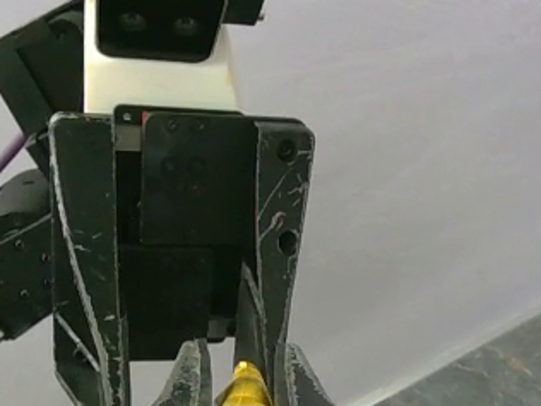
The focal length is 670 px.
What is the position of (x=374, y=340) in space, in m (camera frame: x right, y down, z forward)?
(0.125, 0.166, 0.802)

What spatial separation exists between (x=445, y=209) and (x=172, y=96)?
22.09 inches

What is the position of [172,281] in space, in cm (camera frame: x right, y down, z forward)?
(-3.8, 3.1, 25.6)

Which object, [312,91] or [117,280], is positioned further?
[312,91]

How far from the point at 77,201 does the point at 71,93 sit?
0.318 feet

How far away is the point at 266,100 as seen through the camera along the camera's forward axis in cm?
68.2

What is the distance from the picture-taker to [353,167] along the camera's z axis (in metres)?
0.72

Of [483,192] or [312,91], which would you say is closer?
[312,91]

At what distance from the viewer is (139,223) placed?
24.6 centimetres

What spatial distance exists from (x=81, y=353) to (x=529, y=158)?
2.079 feet

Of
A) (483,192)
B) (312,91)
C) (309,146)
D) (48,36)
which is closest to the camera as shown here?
(309,146)

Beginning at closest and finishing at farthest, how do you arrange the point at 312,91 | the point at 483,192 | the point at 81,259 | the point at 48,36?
the point at 81,259 → the point at 48,36 → the point at 312,91 → the point at 483,192

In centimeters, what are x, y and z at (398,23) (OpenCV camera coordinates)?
(12.5, -17.6, 67.9)

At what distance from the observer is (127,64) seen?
0.25m

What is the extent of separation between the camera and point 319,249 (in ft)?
2.46

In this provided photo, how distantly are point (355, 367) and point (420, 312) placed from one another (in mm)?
104

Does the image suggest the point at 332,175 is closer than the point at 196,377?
No

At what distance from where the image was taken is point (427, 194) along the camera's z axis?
0.75 m

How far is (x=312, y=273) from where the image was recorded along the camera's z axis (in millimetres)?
757

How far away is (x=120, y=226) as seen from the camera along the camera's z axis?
243mm

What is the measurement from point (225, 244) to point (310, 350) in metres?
0.57

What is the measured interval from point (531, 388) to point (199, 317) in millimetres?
516

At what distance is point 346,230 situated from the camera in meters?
0.75
